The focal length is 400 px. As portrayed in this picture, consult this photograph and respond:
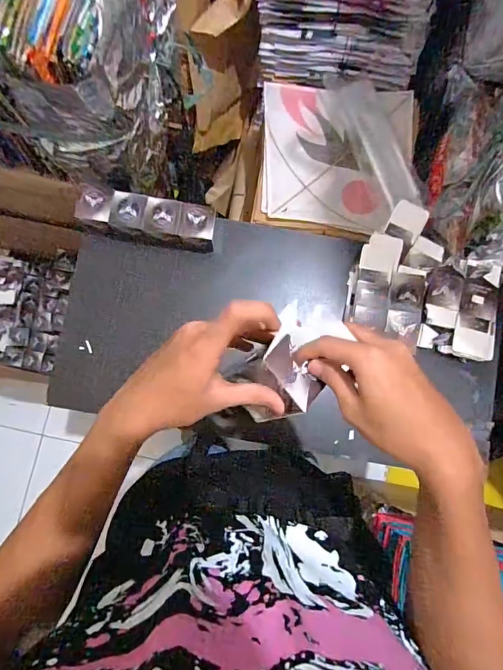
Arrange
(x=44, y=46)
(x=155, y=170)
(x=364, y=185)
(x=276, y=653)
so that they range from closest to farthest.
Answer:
(x=276, y=653)
(x=44, y=46)
(x=155, y=170)
(x=364, y=185)

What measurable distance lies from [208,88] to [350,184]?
1.542 feet

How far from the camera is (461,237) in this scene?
0.781m

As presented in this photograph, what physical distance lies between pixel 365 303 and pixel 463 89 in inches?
21.06

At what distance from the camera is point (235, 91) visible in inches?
44.95

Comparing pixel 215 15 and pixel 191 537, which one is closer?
pixel 191 537

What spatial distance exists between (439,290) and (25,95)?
70.2cm

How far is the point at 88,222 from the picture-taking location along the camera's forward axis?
696 mm

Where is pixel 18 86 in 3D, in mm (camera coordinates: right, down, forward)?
(-300, -320, 518)

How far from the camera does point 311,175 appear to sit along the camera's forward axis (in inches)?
35.18

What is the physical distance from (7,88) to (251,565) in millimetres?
636

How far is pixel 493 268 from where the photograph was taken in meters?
0.721

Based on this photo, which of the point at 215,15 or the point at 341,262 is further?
the point at 215,15

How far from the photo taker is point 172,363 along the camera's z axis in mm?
329

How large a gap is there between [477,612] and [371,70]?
1.060 m

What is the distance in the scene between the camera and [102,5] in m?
0.484

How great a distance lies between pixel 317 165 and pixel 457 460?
30.46 inches

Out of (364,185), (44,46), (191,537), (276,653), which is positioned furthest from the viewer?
(364,185)

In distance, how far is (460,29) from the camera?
0.814 m

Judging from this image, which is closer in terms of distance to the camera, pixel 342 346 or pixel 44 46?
pixel 342 346

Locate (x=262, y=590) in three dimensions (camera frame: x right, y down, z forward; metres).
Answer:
(0.008, 0.176, 0.276)

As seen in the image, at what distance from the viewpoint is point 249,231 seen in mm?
772

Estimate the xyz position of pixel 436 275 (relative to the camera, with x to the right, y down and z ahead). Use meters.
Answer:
(0.332, -0.107, 0.719)
